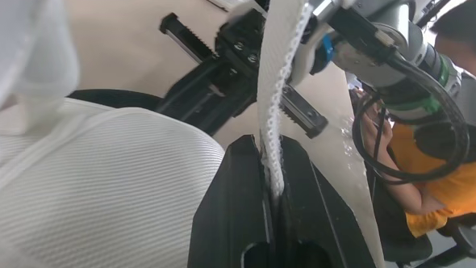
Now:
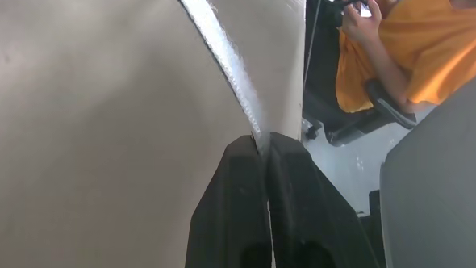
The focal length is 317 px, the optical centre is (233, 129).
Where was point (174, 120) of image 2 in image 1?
out of view
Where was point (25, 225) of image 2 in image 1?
out of view
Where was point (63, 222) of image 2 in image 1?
out of view
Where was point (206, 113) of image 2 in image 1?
out of view
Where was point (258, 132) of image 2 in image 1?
moved
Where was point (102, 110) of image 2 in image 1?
out of view
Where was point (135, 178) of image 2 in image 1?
out of view
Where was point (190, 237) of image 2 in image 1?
on the gripper
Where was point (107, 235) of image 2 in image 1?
out of view
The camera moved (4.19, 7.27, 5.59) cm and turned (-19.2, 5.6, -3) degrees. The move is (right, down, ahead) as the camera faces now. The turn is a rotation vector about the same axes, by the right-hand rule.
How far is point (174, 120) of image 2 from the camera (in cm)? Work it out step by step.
Match in image 1: out of view, so can't triangulate
Depth by eye ≈ 12.6 cm
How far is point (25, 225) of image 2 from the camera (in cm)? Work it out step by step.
Match in image 1: out of view, so can't triangulate
Depth by eye ≈ 8.0 cm
